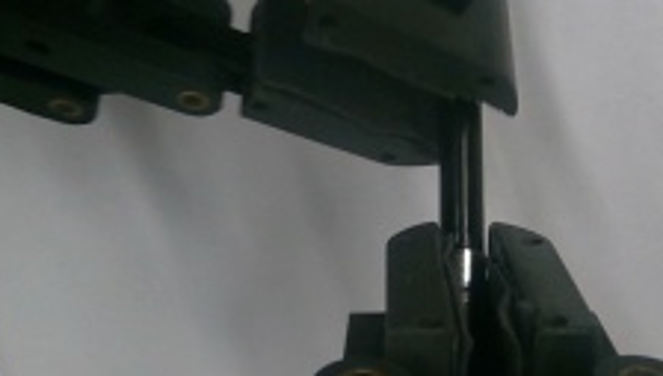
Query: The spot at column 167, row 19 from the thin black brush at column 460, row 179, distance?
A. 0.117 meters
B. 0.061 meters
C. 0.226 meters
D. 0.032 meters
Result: B.
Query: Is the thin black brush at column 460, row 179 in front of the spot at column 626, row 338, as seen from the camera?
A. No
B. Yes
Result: B.
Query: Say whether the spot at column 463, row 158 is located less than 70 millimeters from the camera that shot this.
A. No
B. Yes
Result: A.
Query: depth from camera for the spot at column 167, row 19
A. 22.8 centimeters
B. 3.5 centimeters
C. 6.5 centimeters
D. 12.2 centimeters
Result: D.
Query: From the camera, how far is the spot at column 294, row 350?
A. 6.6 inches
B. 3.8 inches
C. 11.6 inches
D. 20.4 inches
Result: A.
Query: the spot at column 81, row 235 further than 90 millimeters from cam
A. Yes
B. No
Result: A.
